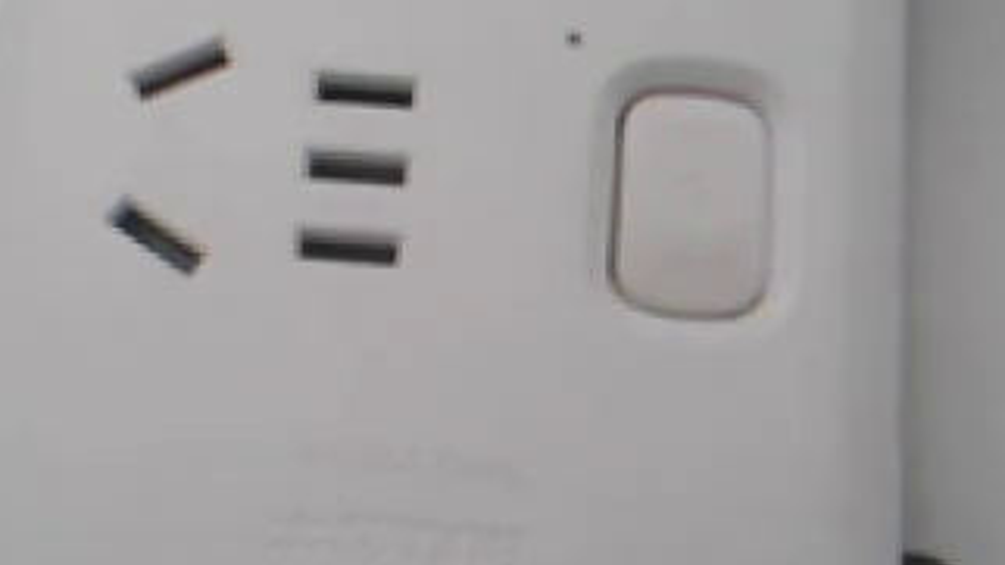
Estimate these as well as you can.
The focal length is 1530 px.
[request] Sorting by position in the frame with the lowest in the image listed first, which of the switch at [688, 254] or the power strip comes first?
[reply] The power strip.
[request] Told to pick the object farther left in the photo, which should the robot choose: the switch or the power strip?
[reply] The power strip.
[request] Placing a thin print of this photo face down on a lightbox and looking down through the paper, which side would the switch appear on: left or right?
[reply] Left.
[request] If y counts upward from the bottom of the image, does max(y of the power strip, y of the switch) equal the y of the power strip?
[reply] No.
